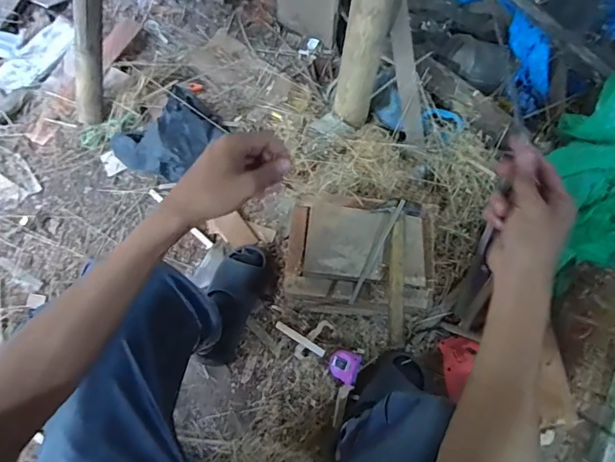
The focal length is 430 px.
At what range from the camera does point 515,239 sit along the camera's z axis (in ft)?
1.27

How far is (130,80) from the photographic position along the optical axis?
108.4cm

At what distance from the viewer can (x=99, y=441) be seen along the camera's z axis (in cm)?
45.4

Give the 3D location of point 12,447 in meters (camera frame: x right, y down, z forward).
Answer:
(-0.238, 0.174, 0.349)

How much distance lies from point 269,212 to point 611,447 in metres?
0.78

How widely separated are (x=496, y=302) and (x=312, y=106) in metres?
0.81

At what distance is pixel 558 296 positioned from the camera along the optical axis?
0.89 m

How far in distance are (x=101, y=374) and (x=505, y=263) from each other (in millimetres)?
411

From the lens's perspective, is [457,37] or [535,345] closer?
[535,345]

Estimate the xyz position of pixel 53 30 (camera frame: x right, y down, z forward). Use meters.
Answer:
(-0.676, -0.533, 1.151)

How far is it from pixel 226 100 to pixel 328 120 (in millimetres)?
279

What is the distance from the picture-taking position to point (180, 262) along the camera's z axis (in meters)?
0.96

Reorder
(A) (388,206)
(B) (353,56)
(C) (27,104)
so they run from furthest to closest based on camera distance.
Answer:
(C) (27,104) → (B) (353,56) → (A) (388,206)

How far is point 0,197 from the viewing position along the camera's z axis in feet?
3.31

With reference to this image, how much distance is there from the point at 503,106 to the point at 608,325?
0.52 m

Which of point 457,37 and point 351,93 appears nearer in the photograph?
point 351,93

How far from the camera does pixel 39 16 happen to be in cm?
117.9

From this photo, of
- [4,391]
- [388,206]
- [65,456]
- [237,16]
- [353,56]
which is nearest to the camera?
[4,391]

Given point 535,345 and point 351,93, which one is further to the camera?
point 351,93

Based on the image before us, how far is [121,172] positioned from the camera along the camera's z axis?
3.338 feet

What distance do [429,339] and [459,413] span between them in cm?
52.8

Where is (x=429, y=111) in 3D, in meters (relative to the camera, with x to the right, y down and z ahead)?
(0.270, -0.264, 0.961)

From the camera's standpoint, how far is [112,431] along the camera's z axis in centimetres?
45.9
